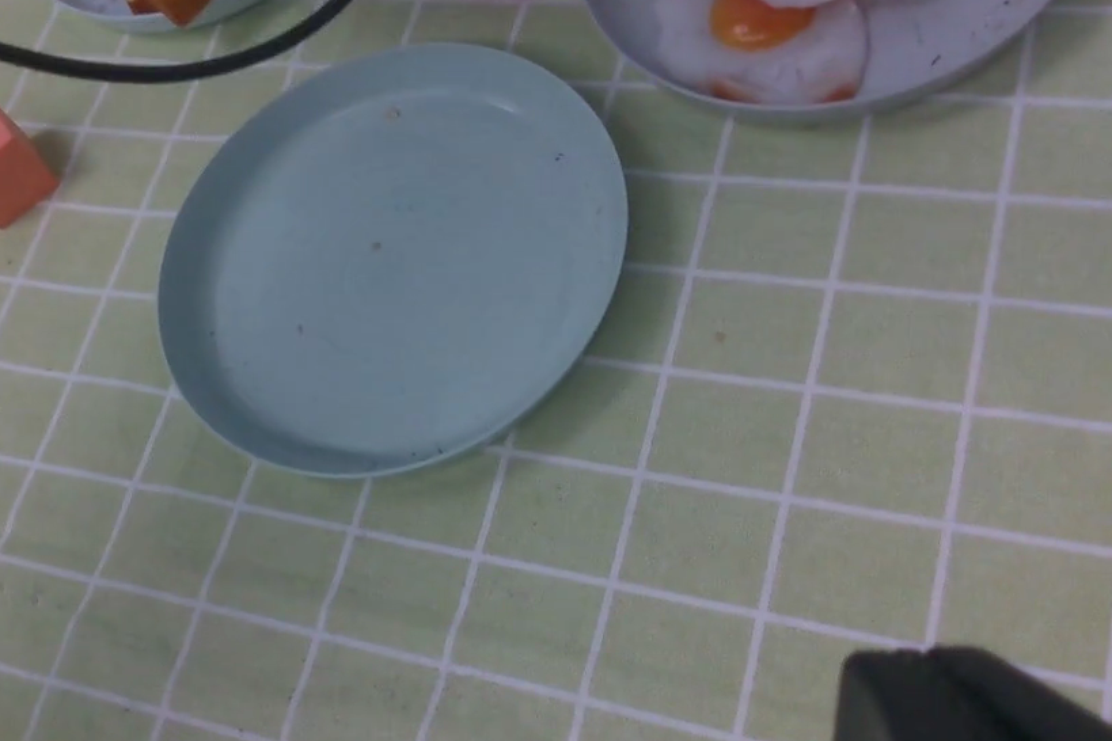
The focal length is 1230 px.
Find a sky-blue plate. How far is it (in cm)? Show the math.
Location: (401, 232)
Endpoints: (220, 435), (568, 87)
Size in the image = √((568 - 220)² + (435 - 87)²) = 492 px
Real size ≈ 18.5 cm
Depth = focal length · real size / size in the image = 1230 · 18.5 / 492 = 46.2 cm
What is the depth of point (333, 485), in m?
0.447
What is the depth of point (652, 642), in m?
0.389
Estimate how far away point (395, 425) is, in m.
0.446
